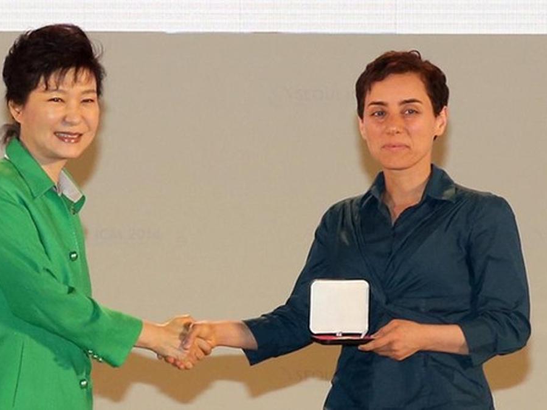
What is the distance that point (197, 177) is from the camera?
9920mm

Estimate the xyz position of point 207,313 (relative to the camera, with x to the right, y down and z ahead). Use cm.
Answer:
(-25, 40, 988)

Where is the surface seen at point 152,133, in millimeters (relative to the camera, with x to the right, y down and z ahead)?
(-453, -268, 9918)

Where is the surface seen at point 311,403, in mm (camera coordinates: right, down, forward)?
(142, 742, 9948)

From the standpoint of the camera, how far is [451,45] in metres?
9.86

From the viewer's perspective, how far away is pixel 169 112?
32.5ft

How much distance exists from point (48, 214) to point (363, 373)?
74cm

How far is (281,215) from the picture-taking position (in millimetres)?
9954

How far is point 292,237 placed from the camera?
9947mm

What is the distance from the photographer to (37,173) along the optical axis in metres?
5.42

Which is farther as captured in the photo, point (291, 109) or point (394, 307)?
point (291, 109)

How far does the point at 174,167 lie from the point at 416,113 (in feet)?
13.8

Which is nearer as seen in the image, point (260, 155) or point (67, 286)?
point (67, 286)

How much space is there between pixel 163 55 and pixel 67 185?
432 centimetres

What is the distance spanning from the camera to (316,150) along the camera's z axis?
994 centimetres

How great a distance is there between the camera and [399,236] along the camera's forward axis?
564 centimetres

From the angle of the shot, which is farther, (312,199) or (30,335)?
(312,199)

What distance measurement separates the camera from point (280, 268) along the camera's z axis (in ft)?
32.7

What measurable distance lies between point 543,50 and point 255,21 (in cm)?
108

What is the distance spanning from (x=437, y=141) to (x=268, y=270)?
2.62 ft

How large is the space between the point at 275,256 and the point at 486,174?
2.78ft
